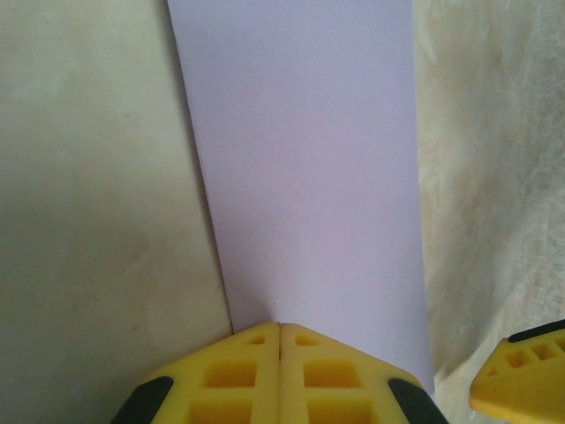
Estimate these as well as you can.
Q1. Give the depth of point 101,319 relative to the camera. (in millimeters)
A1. about 67 millimeters

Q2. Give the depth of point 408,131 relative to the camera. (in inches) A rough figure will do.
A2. about 5 inches

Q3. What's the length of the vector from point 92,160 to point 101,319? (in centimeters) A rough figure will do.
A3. about 3 centimeters

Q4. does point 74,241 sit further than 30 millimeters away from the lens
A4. yes

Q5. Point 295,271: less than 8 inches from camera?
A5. yes

